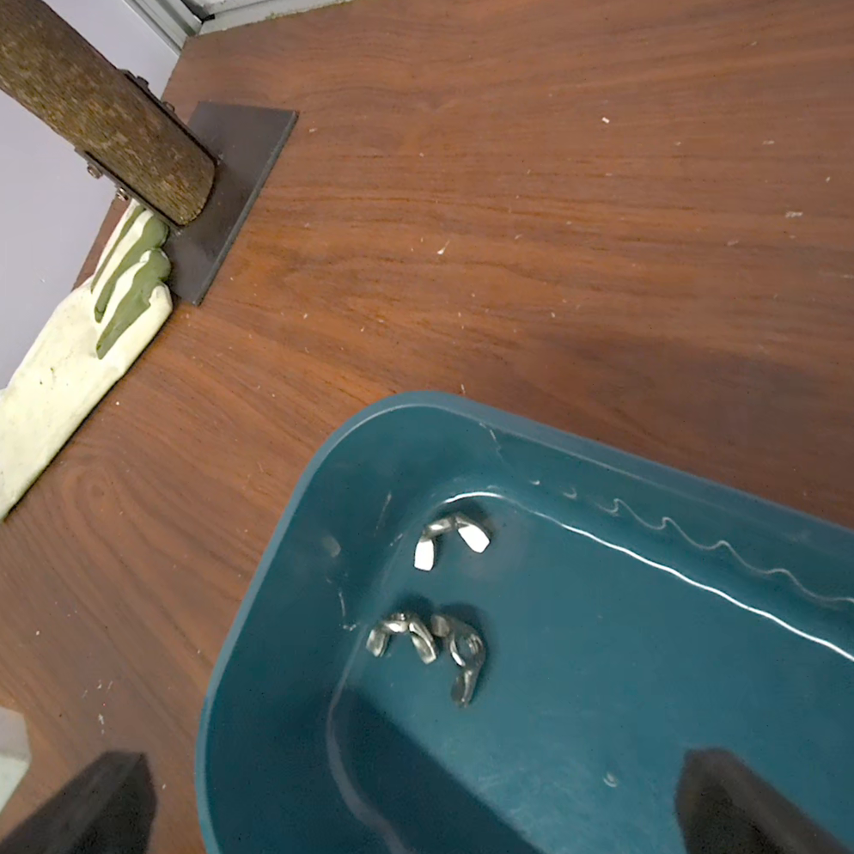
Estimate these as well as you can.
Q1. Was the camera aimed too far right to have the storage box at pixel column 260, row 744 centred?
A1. yes

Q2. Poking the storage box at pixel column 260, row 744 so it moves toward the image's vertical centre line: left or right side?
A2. left

